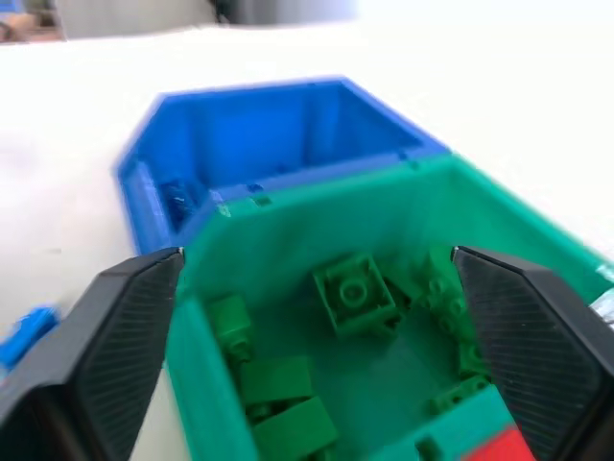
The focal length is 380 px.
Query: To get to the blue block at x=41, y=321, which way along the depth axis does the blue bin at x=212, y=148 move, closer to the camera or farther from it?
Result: closer
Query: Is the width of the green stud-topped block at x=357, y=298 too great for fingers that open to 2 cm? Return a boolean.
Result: true
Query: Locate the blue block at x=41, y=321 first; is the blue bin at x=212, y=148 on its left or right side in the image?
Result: right
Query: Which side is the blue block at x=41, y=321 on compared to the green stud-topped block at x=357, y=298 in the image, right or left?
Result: left
